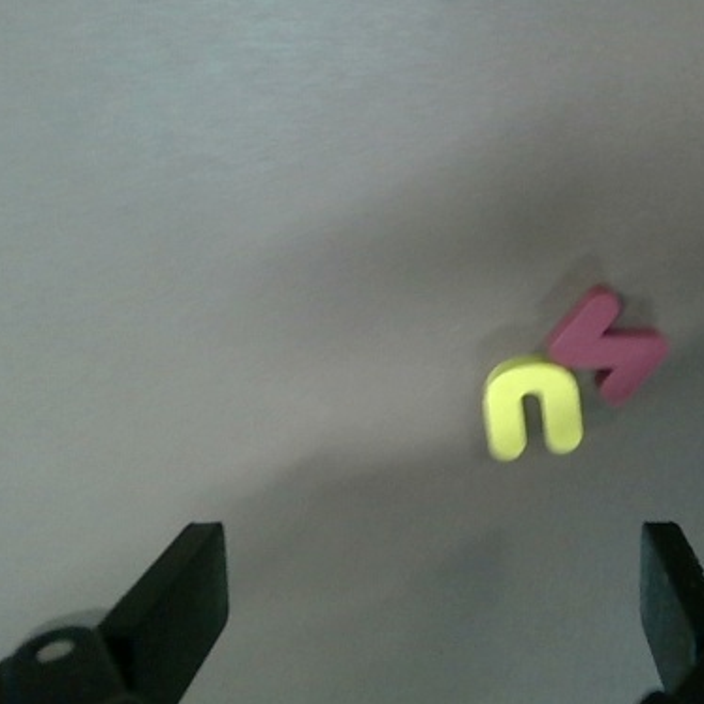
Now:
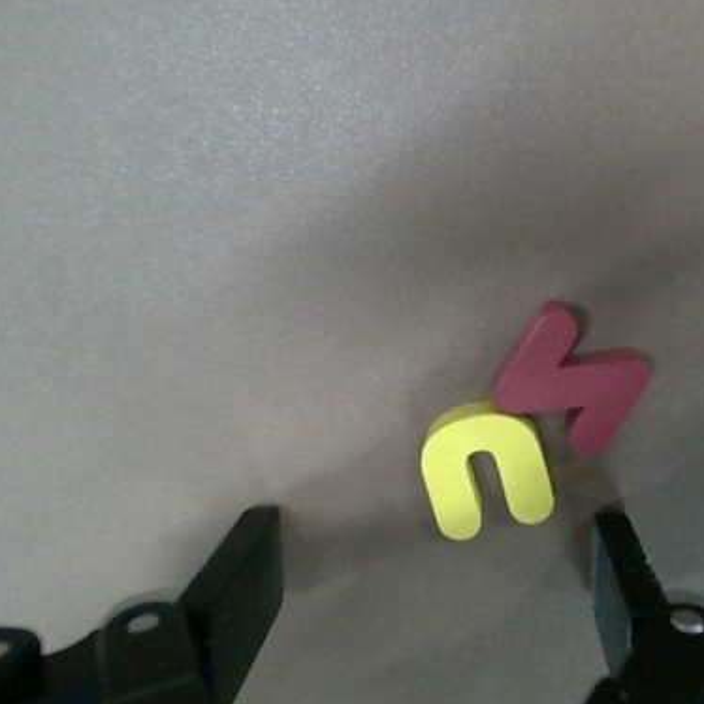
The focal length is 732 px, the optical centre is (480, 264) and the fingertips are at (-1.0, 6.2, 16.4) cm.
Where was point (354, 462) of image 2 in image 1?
[427, 393]
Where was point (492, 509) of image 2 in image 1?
[532, 438]
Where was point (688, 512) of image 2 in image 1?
[674, 458]
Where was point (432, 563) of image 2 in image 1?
[472, 481]
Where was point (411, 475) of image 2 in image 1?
[470, 407]
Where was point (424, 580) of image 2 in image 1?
[467, 491]
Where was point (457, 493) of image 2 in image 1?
[509, 423]
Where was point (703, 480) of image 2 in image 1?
[690, 435]
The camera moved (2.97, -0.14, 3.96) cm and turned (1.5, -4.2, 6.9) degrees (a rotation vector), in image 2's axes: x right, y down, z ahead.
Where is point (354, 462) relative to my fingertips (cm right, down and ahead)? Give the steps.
Same point in image 1: (427, 393)
Lens distortion: small
With the camera's turn undone = (427, 393) rotated by (-1.5, 4.2, -6.9) degrees = (498, 415)
Shift in x = 498 − 354 = 144 px
Pixels from centre = 498 − 480 = 18 px
Depth = (focal length × move right − pixels from centre × move ahead) / shift = (732 × 2.97 − 18 × 3.96) / 144 = (2174.04 − 71.28) / 144 = 2102.76 / 144 = 14.6 cm
Right of the camera = (x − centre x) × depth / focal length = (354 − 480) × 14.6 / 732 = -2.5 cm
Down from the camera = (y − centre y) × depth / focal length = (462 − 264) × 14.6 / 732 = 3.9 cm
Offset = (right, down, depth) − fingertips = (-2.5, 3.9, 14.6) − (-1.0, 6.2, 16.4) = (-1.5, -2.3, -1.8) cm
Between the fingers? no
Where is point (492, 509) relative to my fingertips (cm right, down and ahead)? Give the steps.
Same point in image 1: (532, 438)
Lens distortion: small
With the camera's turn undone = (532, 438) rotated by (-1.5, 4.2, -6.9) degrees = (609, 449)
Shift in x = 609 − 492 = 117 px
Pixels from centre = 609 − 480 = 129 px
Depth = (focal length × move right − pixels from centre × move ahead) / shift = (732 × 2.97 − 129 × 3.96) / 117 = (2174.04 − 510.84) / 117 = 1663.2 / 117 = 14.2 cm
Right of the camera = (x − centre x) × depth / focal length = (492 − 480) × 14.2 / 732 = 0.2 cm
Down from the camera = (y − centre y) × depth / focal length = (509 − 264) × 14.2 / 732 = 4.8 cm
Offset = (right, down, depth) − fingertips = (0.2, 4.8, 14.2) − (-1.0, 6.2, 16.4) = (1.2, -1.4, -2.2) cm
Between the fingers? maybe
